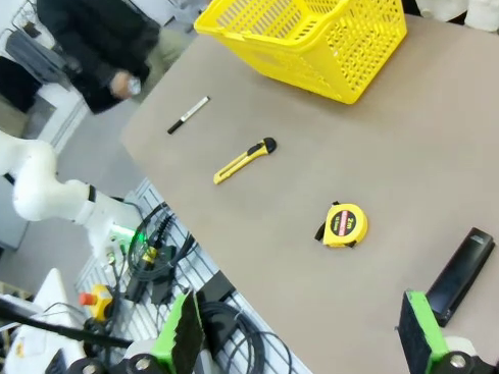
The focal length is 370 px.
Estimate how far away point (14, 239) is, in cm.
375.7
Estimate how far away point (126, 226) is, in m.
0.975
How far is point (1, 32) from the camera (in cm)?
288.4
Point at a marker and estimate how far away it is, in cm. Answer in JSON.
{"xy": [189, 114], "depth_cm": 87.7}
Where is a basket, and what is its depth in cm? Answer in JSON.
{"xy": [298, 22], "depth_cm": 79.4}
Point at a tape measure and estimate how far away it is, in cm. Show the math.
Pixel: (343, 227)
Edges: (334, 247), (355, 206)
Apparent size = √((355 - 334)² + (247 - 206)²) = 46 px
True size ≈ 6.3 cm
Distance = focal length × true size / apparent size = 370 × 6.3 / 46 = 50.7 cm
